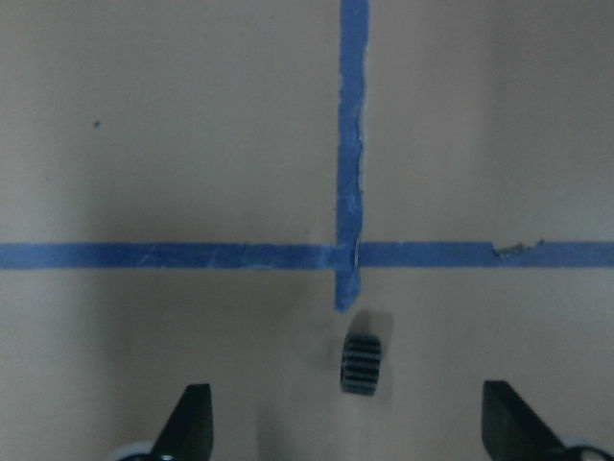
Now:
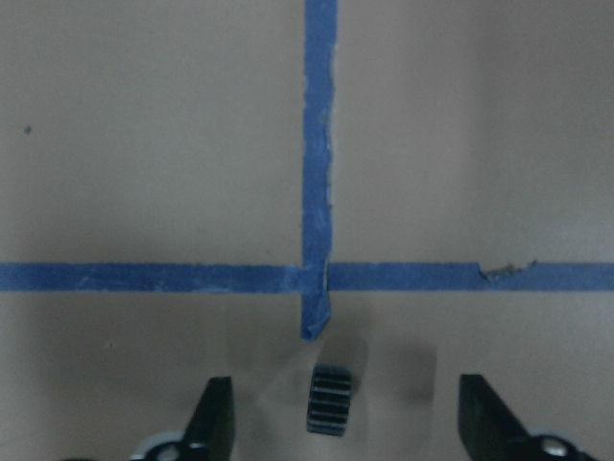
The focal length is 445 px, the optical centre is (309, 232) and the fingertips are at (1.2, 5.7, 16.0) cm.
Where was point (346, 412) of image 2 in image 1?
[376, 373]
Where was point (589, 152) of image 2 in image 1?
[590, 142]
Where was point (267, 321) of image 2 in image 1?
[305, 294]
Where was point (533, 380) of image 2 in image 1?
[540, 347]
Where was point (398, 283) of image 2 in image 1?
[420, 261]
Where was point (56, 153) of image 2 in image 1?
[121, 144]
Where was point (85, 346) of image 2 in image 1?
[145, 316]
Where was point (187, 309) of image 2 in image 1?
[235, 284]
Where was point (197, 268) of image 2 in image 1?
[244, 247]
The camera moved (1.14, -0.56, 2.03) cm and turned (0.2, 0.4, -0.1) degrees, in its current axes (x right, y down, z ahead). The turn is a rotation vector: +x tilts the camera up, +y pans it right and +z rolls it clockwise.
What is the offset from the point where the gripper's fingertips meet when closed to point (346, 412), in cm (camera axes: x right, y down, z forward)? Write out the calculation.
Same point in image 1: (376, 373)
Lens distortion: small
With the camera's turn undone = (376, 373) rotated by (-0.2, -0.4, 0.1) degrees = (373, 375)
Shift in y = 375 - 412 = -37 px
Pixels from centre = 375 - 232 = 143 px
Depth = (focal length * move down - pixels from centre * move ahead) / shift = (445 * (-0.56) - 143 * 2.03) / (-37) = (-249.2 - 290.29) / (-37) = -539.49 / (-37) = 14.6 cm
Right of the camera = (x - centre x) * depth / focal length = (346 - 309) * 14.6 / 445 = 1.2 cm
Down from the camera = (y - centre y) * depth / focal length = (412 - 232) * 14.6 / 445 = 5.9 cm
From the fingertips = (right, down, depth) - fingertips = (1.2, 5.9, 14.6) - (1.2, 5.7, 16.0) = (0.0, 0.2, -1.4) cm
Between the fingers? yes
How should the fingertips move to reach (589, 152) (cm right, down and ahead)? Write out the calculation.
Same point in image 1: (590, 142)
Lens distortion: small
With the camera's turn undone = (590, 142) rotated by (-0.2, -0.4, 0.1) degrees = (586, 144)
Shift in y = 144 - 152 = -8 px, too small to triangulate
Estimated depth ≈ 14.3 cm
Right of the camera = (x - centre x) * depth / focal length = (589 - 309) * 14.3 / 445 = 9.0 cm
Down from the camera = (y - centre y) * depth / focal length = (152 - 232) * 14.3 / 445 = -2.6 cm
From the fingertips = (right, down, depth) - fingertips = (9.0, -2.6, 14.3) - (1.2, 5.7, 16.0) = (7.8, -8.3, -1.7) cm
Between the fingers? no
